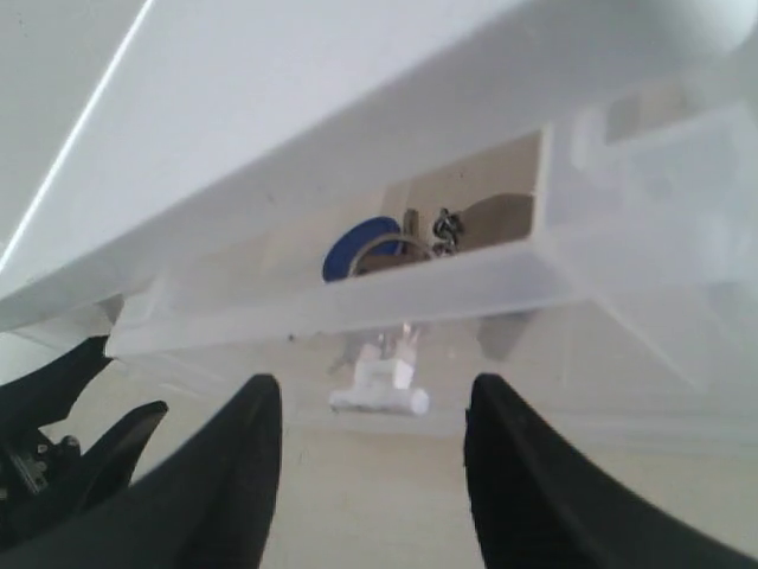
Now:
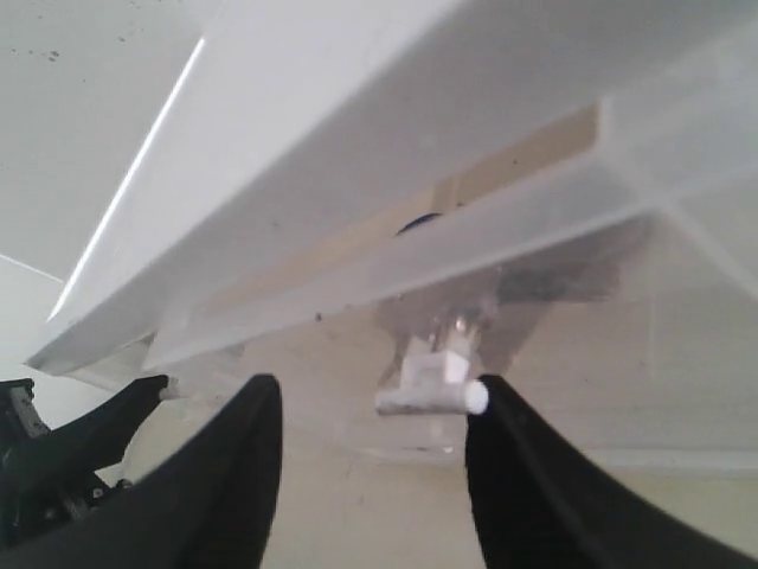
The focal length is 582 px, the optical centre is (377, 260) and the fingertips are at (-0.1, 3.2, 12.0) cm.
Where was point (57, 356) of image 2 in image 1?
[6, 312]
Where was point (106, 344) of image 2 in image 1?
[60, 304]
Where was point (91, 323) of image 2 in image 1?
[50, 283]
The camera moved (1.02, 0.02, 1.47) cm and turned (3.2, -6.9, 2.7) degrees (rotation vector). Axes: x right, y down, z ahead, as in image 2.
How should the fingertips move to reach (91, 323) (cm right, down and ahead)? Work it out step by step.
In image 1: (50, 283)
Lens distortion: small
Without the rotation = (50, 283) rotated by (-3.2, 6.9, -2.7) degrees = (138, 326)
Parallax in x = 138 - 91 = 47 px
Pixels from centre = 138 - 377 = -239 px
Depth = (focal length * move right - pixels from centre * move ahead) / parallax = (582 * 1.02 - (-239) * 1.47) / 47 = (593.64 - (-351.33)) / 47 = 944.97 / 47 = 20.1 cm
Right of the camera: about -9.7 cm
Down from the camera: about 2.1 cm
From the fingertips = (right, down, depth) - fingertips = (-9.7, 2.1, 20.1) - (-0.1, 3.2, 12.0) = (-9.6, -1.1, 8.1) cm
Is that point where the fingertips would close? no
